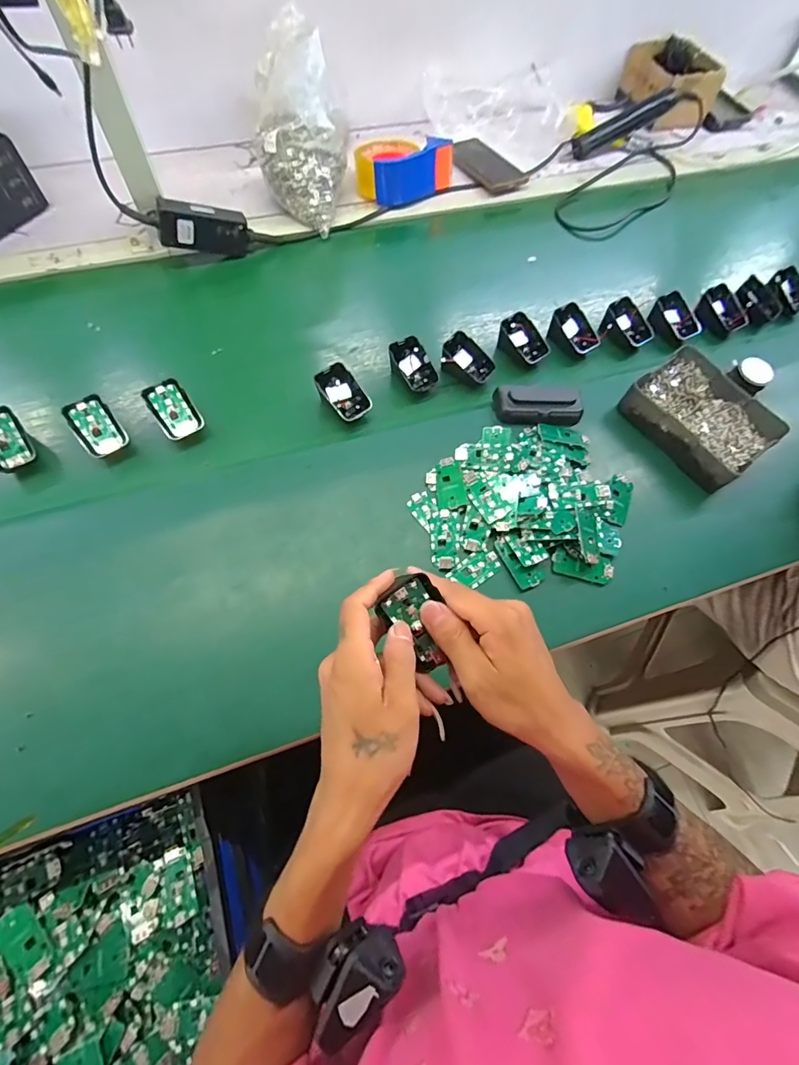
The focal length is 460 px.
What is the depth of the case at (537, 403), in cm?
56.4
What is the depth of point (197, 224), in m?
0.627
